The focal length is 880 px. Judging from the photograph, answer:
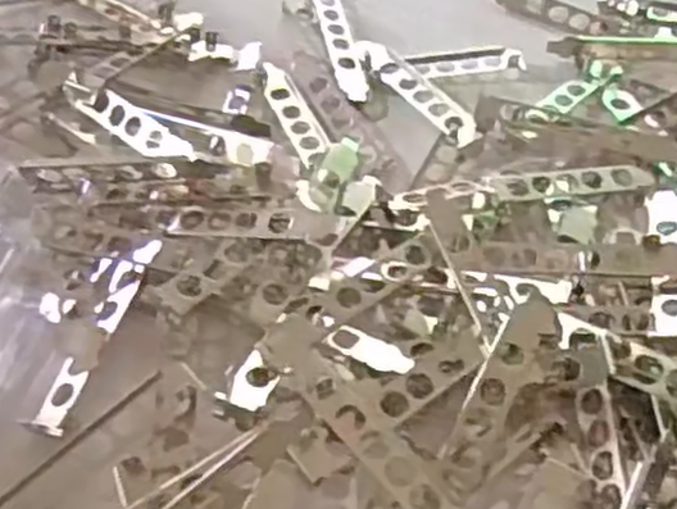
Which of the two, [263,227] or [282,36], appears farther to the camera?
[282,36]

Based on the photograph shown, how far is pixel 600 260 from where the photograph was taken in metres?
0.44

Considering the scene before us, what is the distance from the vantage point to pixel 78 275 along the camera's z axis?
1.486 ft

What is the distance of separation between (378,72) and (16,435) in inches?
12.12

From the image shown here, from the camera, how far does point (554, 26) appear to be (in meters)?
0.60

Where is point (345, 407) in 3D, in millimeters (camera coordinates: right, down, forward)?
(3, 67, 388)

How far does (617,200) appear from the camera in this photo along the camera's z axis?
0.50 m

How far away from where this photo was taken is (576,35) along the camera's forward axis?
1.940 feet

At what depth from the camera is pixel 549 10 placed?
2.011 ft

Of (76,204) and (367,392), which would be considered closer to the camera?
(367,392)

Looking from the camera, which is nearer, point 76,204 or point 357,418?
point 357,418

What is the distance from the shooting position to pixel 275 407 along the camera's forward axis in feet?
1.28

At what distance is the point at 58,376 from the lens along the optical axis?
1.375ft

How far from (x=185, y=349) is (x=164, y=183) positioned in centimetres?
9.7

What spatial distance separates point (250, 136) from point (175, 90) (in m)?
0.11

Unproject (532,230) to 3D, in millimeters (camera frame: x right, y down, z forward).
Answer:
(108, -14, 489)

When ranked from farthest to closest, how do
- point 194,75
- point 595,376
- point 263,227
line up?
1. point 194,75
2. point 263,227
3. point 595,376

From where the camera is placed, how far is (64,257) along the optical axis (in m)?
0.46

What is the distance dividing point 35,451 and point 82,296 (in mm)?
84

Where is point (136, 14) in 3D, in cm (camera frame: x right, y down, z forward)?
(-13.7, -16.3, 59.4)

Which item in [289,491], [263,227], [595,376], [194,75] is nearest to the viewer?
[289,491]

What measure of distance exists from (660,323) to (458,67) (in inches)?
9.40

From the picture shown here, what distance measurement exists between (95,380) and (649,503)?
0.828 ft
